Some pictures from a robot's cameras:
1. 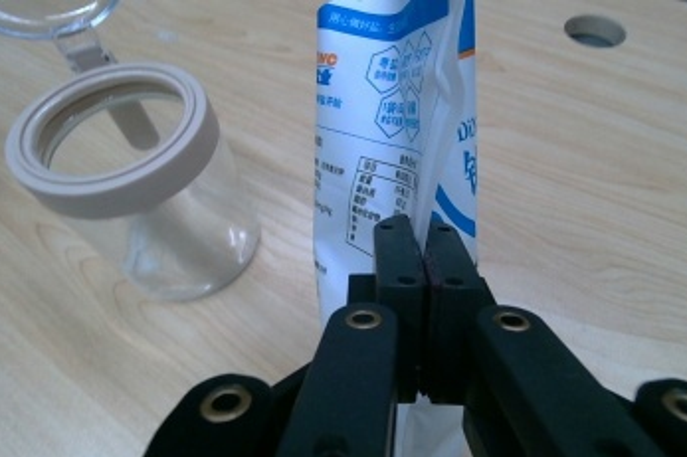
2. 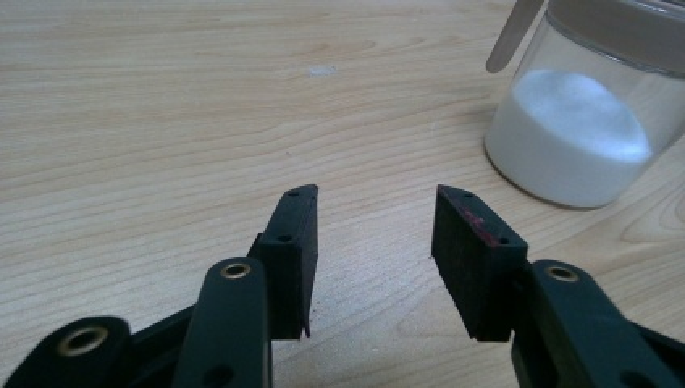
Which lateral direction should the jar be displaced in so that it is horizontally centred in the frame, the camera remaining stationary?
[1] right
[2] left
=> 2
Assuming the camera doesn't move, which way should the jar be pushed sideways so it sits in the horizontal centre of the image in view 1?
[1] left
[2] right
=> 2
